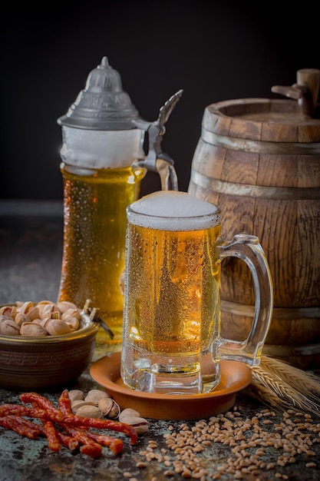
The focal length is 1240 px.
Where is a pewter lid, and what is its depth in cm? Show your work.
Position in the image: (101, 103)
Opposite edges: (77, 127), (121, 83)
Span in the image = √((121 − 77)² + (127 − 83)²) = 62 px
Actual span ≈ 5.4 cm
Depth = focal length × actual span / span in the image = 1240 × 5.4 / 62 = 108.0 cm
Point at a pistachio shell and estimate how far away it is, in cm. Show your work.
Position in the image: (136, 423)
Opposite edges: (119, 416), (147, 428)
Span in the image = √((147 − 119)² + (428 − 416)²) = 30 px
Actual span ≈ 2.3 cm
Depth = focal length × actual span / span in the image = 1240 × 2.3 / 30 = 95.1 cm
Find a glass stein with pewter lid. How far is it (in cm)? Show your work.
Position in the image: (106, 190)
Opposite edges: (97, 340), (106, 57)
Span in the image = √((106 − 97)² + (340 − 57)²) = 283 px
Actual span ≈ 24.8 cm
Depth = focal length × actual span / span in the image = 1240 × 24.8 / 283 = 108.7 cm
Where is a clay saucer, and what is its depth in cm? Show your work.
Position in the image: (171, 401)
Opposite edges: (93, 378), (246, 386)
Span in the image = √((246 − 93)² + (386 − 378)²) = 153 px
Actual span ≈ 11.6 cm
Depth = focal length × actual span / span in the image = 1240 × 11.6 / 153 = 94.0 cm
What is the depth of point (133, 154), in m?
1.09
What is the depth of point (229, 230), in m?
1.03
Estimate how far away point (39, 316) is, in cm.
99.8
